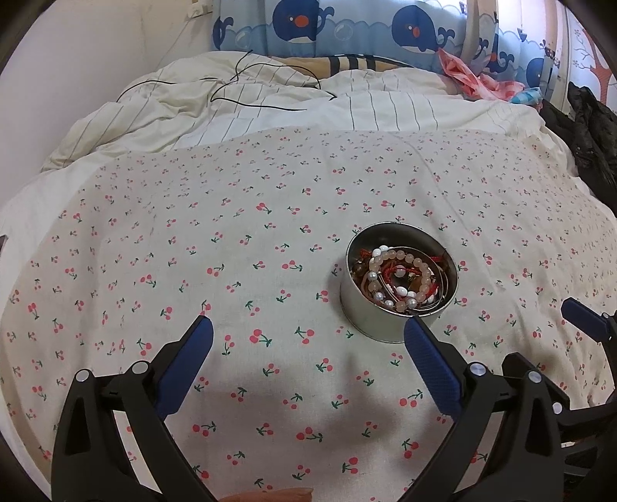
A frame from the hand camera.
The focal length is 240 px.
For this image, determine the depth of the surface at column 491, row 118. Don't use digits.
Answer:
four hundred fifty-eight millimetres
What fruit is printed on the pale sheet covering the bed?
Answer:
Cherries
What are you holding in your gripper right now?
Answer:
My gripper isn't holding anything; its blue-padded fingers are open and empty.
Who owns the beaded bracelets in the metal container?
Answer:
I can't tell from the photo who owns the bracelets.
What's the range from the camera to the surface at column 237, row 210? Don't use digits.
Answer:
two hundred seventy-seven millimetres
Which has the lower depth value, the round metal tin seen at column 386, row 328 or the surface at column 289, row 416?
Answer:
the surface at column 289, row 416
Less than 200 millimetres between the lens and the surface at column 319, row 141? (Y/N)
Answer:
N
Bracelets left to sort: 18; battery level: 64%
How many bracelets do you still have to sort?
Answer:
I still have 18 bracelets left to sort.
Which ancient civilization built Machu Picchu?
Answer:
The Inca
